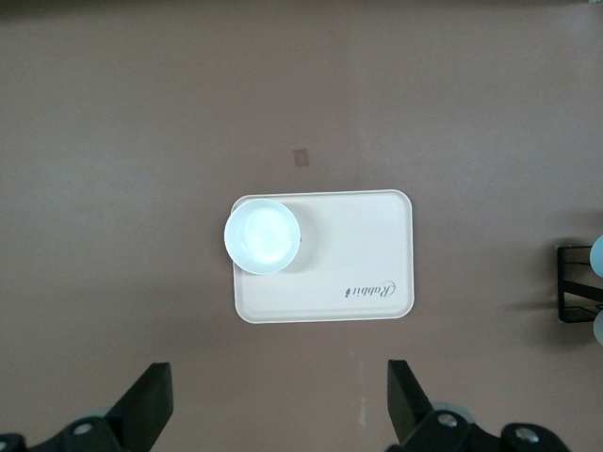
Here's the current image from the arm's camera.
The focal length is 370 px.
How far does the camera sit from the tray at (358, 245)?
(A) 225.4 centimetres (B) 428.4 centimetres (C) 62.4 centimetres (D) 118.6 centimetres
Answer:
C
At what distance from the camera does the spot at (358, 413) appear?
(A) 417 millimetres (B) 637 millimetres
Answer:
B
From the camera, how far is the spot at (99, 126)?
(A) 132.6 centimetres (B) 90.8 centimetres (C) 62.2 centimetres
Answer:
C
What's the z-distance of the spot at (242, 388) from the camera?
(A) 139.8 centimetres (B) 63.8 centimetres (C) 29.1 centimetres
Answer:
B
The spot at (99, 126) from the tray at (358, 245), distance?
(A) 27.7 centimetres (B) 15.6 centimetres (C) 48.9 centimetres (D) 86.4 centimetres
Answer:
C
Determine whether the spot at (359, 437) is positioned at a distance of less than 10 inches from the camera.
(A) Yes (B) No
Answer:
B
